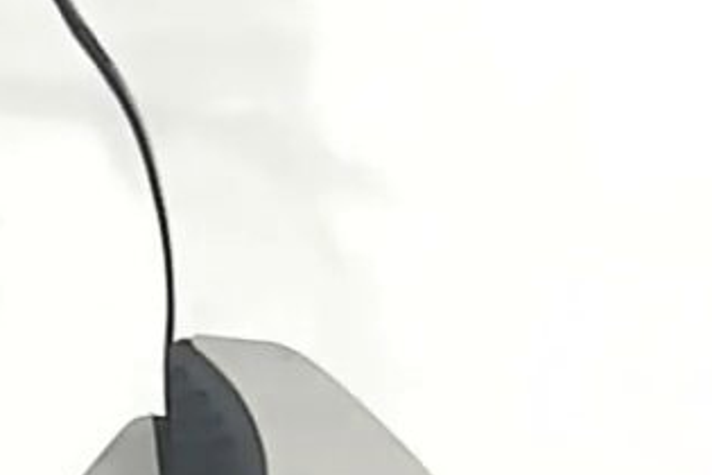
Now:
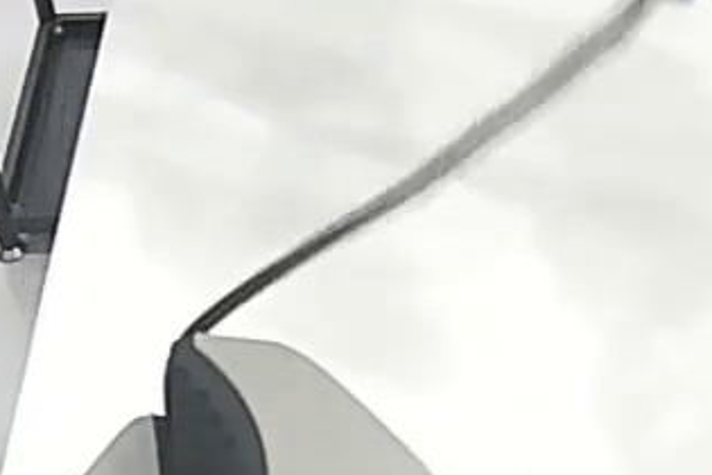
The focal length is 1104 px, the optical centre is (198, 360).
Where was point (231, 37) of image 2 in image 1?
out of view
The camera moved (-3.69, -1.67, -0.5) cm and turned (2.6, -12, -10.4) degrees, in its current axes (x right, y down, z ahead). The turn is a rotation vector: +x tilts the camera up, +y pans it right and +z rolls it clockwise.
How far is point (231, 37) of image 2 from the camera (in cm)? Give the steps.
In image 1: out of view, so can't triangulate
Estimated depth ~ 50.9 cm
